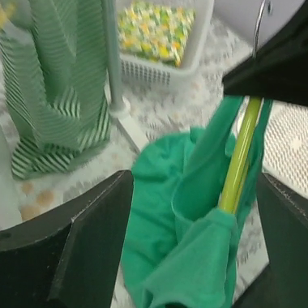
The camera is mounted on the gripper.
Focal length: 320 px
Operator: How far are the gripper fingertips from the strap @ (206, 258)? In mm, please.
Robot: 118
